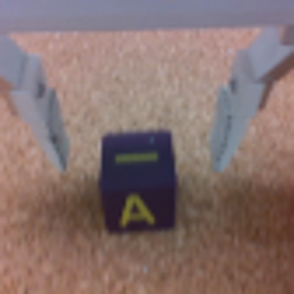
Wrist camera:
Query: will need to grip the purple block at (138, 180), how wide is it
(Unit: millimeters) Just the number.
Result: 30
